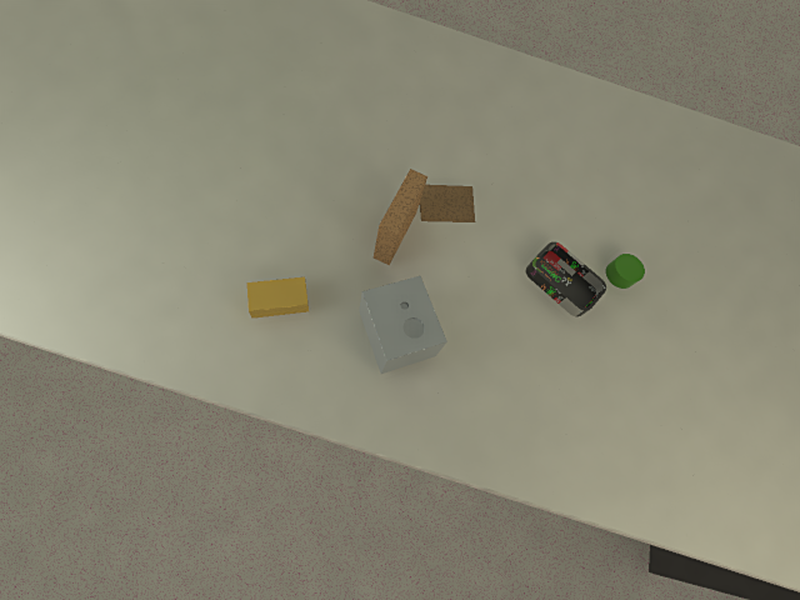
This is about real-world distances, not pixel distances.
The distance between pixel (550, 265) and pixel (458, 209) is 16 centimetres.
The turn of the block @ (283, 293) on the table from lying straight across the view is 10 deg.
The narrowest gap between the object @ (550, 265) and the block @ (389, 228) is 18 centimetres.
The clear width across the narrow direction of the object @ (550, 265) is 6 centimetres.
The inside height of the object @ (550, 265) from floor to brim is 2 centimetres.
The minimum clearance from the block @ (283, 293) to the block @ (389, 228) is 10 centimetres.
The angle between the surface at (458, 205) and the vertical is 81 deg.
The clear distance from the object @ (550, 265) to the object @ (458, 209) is 10 centimetres.
